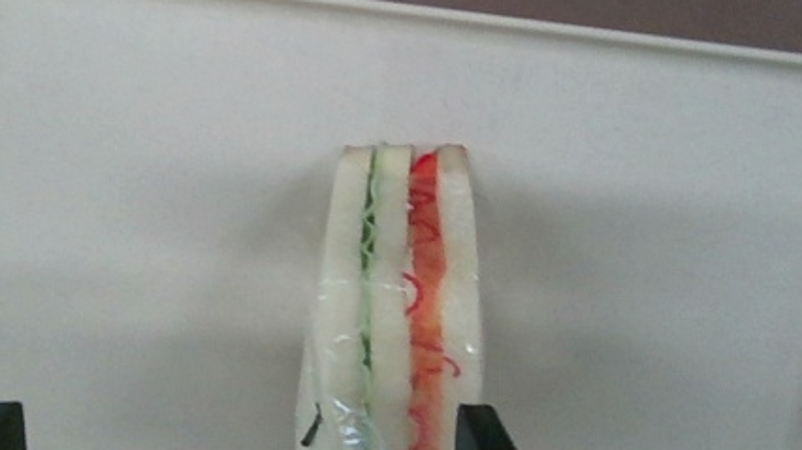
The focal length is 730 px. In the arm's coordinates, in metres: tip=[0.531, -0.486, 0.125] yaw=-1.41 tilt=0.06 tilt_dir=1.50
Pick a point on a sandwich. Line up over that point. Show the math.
Sandwich: at (394, 360)
Where the gripper would land: (287, 265)
Gap right in the picture ≈ 0.036 m
Gap up in the picture ≈ -0.008 m
Picture right, in the arm's axes = (cos(yaw), sin(yaw)) = (cos(-1.41), sin(-1.41)) = (0.160, -0.987)
Picture up, in the arm's axes = (-sin(yaw), cos(yaw)) = (0.987, 0.160)
Move = gap right × picture right + gap up × picture up = 0.036 × (0.160, -0.987) + (-0.008) × (0.987, 0.160) = (-0.002, -0.037) m
Goal = tip + move = (0.531, -0.486) + (-0.002, -0.037) = (0.529, -0.523) m
Distance to move = √((-0.002)² + (-0.037)²) = 0.037 m
Lined up already (within 0.02 m)? 0.037 ≥ 0.02, so no
